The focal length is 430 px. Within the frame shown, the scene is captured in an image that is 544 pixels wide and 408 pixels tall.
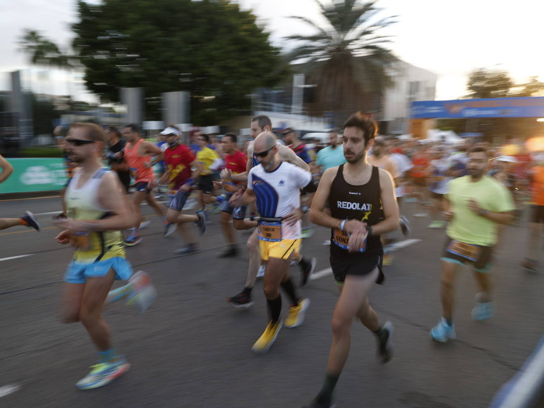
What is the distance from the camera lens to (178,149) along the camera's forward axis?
710cm

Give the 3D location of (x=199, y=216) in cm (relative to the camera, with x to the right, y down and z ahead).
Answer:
(-125, 21, 746)

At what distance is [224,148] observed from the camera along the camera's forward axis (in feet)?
21.0

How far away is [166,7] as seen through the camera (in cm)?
2613

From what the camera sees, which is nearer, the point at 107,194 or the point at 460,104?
the point at 107,194

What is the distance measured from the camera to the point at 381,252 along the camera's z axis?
3063mm

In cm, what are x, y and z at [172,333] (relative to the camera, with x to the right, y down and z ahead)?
(-93, 121, 404)

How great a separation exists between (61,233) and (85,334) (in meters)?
1.55

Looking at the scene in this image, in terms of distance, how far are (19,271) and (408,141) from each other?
14.7m

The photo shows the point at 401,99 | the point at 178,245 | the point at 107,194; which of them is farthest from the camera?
the point at 401,99

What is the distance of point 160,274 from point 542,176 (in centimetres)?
572

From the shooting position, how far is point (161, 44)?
26.0 m

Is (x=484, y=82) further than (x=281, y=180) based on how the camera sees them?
Yes

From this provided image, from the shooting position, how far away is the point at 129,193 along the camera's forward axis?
25.9 feet

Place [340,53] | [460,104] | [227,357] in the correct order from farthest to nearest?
[460,104]
[340,53]
[227,357]

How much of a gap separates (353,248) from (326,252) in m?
4.44

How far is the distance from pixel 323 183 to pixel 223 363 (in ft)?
5.49

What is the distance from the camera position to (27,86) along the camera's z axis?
17.1 m

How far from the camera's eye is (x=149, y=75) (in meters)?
26.4

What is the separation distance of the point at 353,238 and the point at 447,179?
6.94m

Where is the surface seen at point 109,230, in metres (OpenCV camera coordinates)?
(-1.11, 0.18, 2.95)

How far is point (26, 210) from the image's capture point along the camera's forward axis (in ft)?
35.5

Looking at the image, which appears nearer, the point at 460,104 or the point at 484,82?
the point at 460,104
